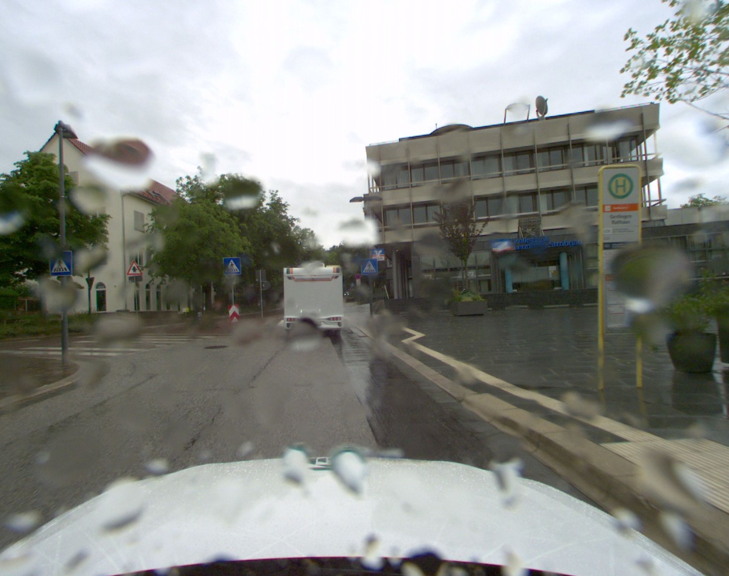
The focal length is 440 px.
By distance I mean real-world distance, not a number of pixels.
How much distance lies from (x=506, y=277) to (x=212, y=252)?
22251mm

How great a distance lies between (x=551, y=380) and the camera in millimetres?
7037

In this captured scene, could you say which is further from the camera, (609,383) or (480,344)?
(480,344)

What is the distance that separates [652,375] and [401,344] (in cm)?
671

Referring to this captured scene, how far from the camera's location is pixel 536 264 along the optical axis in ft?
110

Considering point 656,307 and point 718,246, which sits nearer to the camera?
point 656,307

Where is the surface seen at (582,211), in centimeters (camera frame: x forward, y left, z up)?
(3668, -1702, 599)

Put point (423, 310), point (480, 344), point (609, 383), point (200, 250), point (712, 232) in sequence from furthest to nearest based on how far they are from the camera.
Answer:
point (712, 232)
point (423, 310)
point (200, 250)
point (480, 344)
point (609, 383)

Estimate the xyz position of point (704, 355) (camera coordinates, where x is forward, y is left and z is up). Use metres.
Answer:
(7.10, -5.03, -1.01)

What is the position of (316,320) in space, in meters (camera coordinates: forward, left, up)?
(15.86, 1.85, -1.18)

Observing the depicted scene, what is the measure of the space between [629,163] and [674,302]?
8.79 ft

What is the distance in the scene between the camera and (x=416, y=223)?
3776cm

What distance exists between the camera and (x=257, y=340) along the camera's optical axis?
15.2 metres

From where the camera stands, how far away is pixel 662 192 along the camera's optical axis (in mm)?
35765

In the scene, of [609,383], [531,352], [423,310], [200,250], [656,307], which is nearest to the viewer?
[609,383]

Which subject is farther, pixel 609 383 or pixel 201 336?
pixel 201 336

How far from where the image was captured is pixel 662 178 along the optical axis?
118 ft

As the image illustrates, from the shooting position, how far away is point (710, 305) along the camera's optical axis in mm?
7228

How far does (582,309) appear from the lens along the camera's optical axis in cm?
643

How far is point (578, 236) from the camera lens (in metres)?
31.9

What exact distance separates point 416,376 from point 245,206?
29610mm

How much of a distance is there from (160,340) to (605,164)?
15.0m

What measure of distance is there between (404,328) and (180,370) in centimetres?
1011
